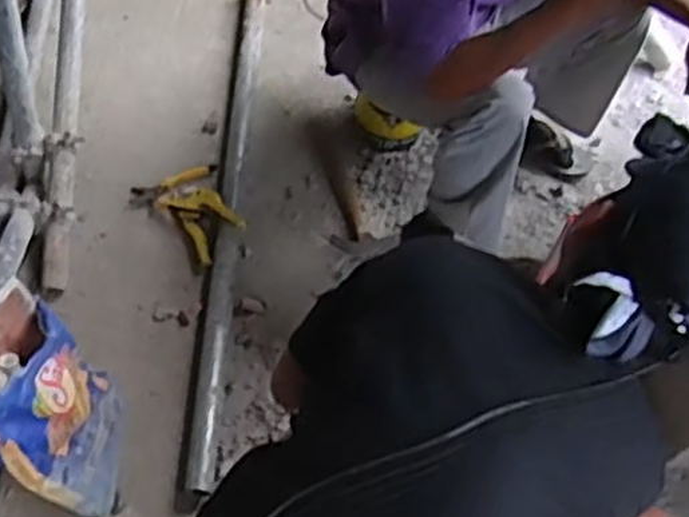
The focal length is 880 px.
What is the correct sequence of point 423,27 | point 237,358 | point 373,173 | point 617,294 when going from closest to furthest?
1. point 617,294
2. point 423,27
3. point 237,358
4. point 373,173

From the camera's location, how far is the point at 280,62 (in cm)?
206.4

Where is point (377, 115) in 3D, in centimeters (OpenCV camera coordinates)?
(7.3, -31.7, 195.4)

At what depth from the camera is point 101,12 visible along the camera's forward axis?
210.1 centimetres

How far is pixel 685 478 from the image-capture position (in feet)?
5.269

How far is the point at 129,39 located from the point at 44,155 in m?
0.512

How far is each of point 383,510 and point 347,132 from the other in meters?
1.223

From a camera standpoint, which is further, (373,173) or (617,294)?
(373,173)

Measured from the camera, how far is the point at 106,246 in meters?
1.730

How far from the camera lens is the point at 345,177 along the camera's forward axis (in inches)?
75.65

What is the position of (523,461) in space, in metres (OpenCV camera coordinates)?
(0.188, 0.214, 0.931)

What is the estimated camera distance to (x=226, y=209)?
1780 millimetres

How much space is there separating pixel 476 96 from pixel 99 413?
80.8 centimetres

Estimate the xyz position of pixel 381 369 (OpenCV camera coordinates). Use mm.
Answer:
(40, 120, 947)

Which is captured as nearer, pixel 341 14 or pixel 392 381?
pixel 392 381

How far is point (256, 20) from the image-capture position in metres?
2.116

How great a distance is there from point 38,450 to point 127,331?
392 mm

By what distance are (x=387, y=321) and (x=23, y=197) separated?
3.297ft

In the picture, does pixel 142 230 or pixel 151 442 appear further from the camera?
pixel 142 230

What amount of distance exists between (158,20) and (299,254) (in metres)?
0.776

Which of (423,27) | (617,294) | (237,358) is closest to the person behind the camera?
(617,294)

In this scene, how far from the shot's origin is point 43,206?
1654mm

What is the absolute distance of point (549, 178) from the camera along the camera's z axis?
1962 millimetres
